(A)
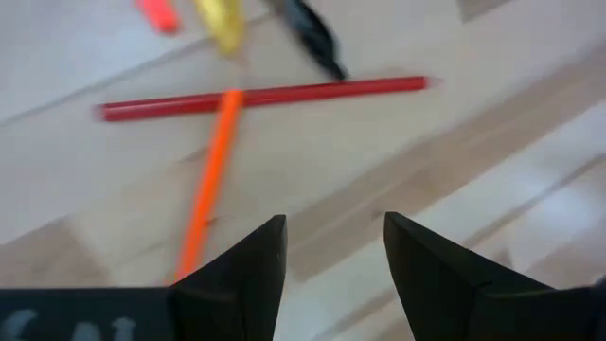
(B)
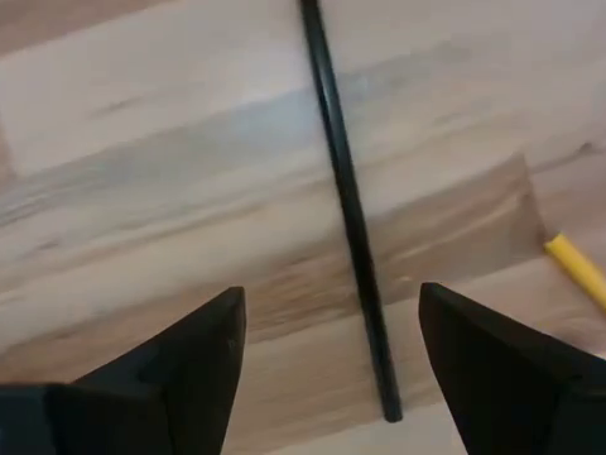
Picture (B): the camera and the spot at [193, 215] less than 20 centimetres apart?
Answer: yes
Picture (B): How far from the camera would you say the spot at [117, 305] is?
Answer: The depth is 15 centimetres.
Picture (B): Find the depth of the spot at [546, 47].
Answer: The depth is 15 centimetres.
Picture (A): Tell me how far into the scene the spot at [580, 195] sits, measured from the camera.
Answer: Looks like 22 centimetres.
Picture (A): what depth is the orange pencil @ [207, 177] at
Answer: The depth is 15 centimetres.
